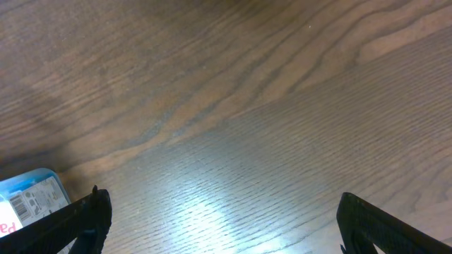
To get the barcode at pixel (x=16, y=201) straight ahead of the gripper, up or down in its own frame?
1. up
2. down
2
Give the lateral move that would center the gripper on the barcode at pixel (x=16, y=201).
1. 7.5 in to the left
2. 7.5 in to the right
1
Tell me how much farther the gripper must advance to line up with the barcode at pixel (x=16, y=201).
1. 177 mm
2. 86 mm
2
